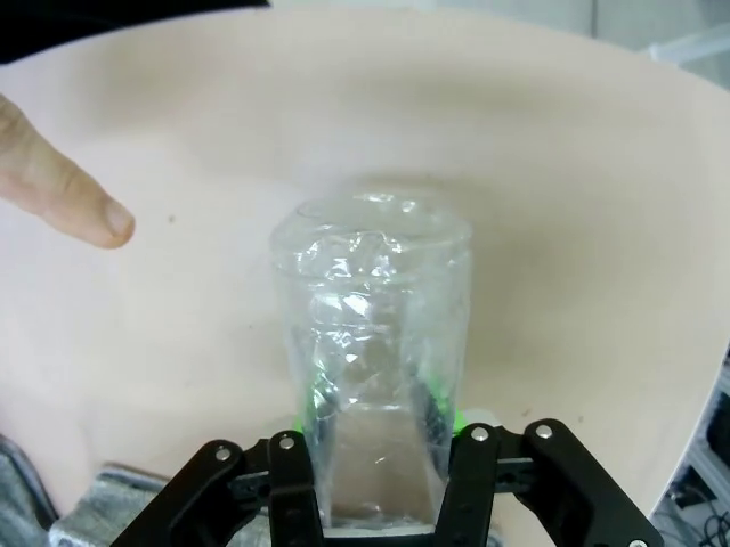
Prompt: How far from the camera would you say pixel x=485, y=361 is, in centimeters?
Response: ~18.4 cm

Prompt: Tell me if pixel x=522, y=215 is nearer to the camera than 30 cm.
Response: Yes

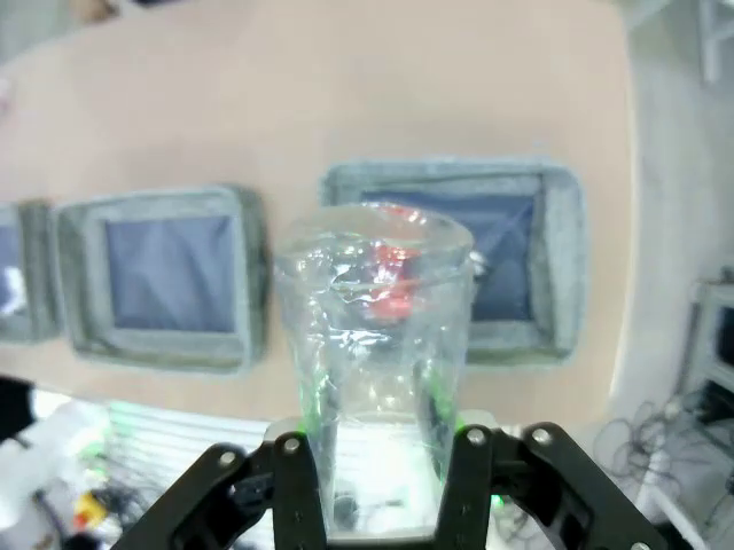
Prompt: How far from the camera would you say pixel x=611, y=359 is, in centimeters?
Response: ~51.2 cm

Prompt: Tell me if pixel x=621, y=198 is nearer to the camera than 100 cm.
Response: Yes

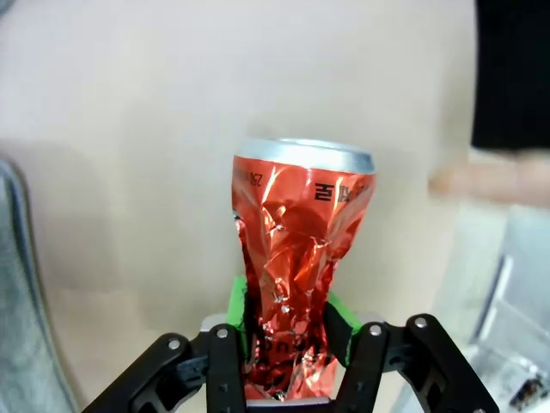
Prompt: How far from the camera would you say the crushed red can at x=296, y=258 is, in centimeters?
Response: ~10.1 cm

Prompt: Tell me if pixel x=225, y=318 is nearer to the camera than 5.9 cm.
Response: No

